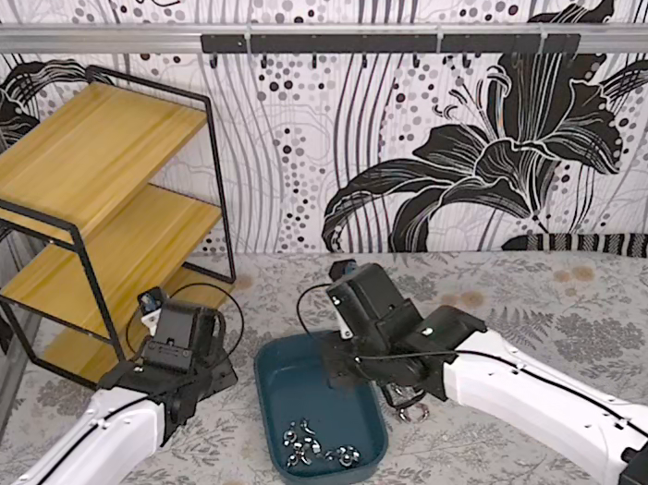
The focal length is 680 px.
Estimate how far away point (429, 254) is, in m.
1.254
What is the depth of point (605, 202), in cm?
119.7
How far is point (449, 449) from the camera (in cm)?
98.9
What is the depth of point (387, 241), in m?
1.254
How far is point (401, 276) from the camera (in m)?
1.207
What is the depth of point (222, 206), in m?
1.049
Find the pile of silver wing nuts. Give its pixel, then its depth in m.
(301, 447), 0.979 m
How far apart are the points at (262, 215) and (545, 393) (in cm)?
75.8
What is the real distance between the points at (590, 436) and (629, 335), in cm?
66.8
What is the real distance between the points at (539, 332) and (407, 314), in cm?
51.0
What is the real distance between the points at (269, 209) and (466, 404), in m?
0.682
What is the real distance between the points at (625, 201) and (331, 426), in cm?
66.7
